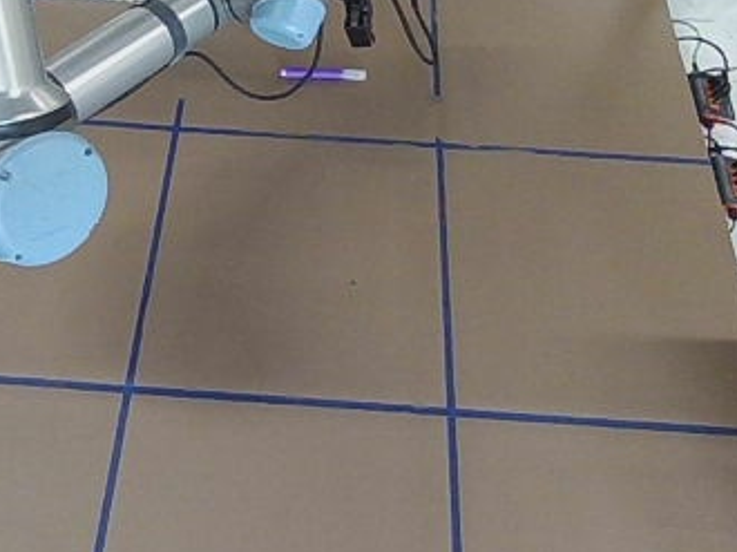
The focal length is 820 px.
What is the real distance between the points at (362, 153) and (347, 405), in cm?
38.2
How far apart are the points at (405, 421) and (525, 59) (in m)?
0.64
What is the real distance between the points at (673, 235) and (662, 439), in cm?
29.4
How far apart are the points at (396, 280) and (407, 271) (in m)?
0.02
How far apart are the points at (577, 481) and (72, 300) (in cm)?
66.2
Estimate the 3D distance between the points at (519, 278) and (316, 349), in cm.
29.3
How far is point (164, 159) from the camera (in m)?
1.22
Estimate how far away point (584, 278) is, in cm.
111.5
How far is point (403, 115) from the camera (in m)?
1.27
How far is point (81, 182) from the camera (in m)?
0.69
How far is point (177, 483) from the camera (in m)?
0.96
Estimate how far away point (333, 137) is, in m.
1.25
